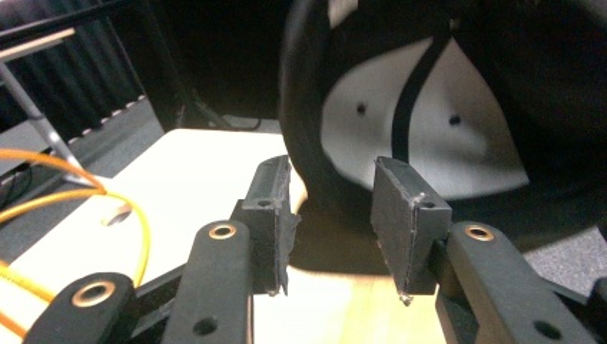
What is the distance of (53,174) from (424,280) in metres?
2.269

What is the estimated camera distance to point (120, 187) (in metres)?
0.542

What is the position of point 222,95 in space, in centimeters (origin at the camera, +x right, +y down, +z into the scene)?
(-42.7, -40.5, 163.4)

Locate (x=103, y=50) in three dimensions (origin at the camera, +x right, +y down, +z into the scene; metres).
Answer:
(-1.401, -0.851, 2.159)

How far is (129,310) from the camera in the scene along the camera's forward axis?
57 millimetres

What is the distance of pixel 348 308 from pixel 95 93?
8.183 ft

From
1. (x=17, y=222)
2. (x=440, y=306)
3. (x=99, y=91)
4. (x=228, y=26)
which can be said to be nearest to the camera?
(x=440, y=306)

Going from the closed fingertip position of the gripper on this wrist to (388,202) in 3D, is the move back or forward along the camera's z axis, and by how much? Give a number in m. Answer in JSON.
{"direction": "back", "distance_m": 0.022}

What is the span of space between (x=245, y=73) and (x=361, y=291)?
137.1 cm

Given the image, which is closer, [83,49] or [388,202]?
[388,202]

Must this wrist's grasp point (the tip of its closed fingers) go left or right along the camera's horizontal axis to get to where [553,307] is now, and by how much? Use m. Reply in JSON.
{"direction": "right", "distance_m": 0.032}

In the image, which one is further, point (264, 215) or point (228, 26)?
point (228, 26)

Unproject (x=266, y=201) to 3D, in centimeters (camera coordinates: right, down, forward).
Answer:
(-0.9, 0.7, 7.9)

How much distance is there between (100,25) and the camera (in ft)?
6.931

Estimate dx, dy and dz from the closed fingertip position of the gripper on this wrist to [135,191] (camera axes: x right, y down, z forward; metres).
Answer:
(-0.296, 0.025, 0.413)

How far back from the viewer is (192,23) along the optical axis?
140.8 cm

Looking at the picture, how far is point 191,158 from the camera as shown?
0.582m

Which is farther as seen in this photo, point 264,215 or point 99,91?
point 99,91

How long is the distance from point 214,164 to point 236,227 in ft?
1.659

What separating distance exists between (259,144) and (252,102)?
1.081 metres

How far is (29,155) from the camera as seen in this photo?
6.76 inches

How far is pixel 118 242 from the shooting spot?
0.435m

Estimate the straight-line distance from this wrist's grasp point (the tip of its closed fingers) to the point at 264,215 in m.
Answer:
0.043

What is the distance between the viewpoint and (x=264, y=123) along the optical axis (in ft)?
6.106

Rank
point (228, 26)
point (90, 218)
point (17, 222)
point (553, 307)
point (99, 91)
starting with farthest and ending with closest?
1. point (99, 91)
2. point (17, 222)
3. point (228, 26)
4. point (90, 218)
5. point (553, 307)

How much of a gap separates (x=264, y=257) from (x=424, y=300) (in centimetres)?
28.5

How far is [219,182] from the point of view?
512 millimetres
